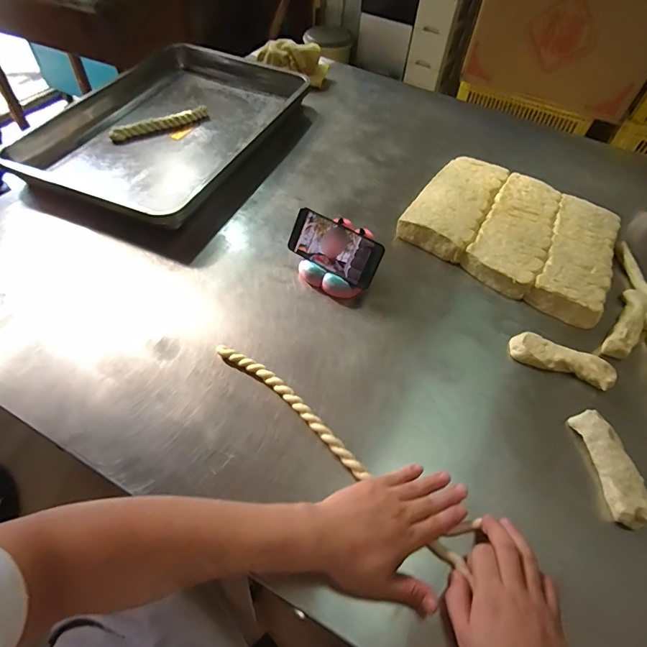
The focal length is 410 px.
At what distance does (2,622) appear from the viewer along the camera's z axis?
0.869 ft

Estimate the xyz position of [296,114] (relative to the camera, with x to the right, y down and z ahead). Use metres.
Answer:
(-0.068, -0.523, 1.021)

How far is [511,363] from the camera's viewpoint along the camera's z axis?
616 millimetres

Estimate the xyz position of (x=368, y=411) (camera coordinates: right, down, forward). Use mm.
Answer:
(61, 120, 554)

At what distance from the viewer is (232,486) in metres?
0.475

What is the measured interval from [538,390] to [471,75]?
1935 mm

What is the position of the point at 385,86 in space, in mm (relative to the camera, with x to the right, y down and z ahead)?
(170, -649, 1116)

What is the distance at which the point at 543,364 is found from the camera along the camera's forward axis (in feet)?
1.974

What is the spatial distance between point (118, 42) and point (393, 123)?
0.943m

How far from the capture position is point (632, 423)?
1.948 ft

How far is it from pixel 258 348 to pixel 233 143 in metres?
0.565

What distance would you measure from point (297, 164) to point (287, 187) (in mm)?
91

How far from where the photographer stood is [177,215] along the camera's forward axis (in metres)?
0.698

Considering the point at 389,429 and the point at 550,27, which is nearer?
the point at 389,429

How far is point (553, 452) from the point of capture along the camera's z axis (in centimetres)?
54.0

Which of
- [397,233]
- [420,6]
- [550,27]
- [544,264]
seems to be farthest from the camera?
[420,6]

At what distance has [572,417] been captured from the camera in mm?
555

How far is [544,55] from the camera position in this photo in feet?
5.791

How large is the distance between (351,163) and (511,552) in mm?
797

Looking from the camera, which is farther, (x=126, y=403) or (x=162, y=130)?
(x=162, y=130)

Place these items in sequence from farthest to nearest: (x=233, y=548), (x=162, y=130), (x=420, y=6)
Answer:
(x=420, y=6), (x=162, y=130), (x=233, y=548)

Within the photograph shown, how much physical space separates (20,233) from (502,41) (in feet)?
6.708

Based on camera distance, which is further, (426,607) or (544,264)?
(544,264)
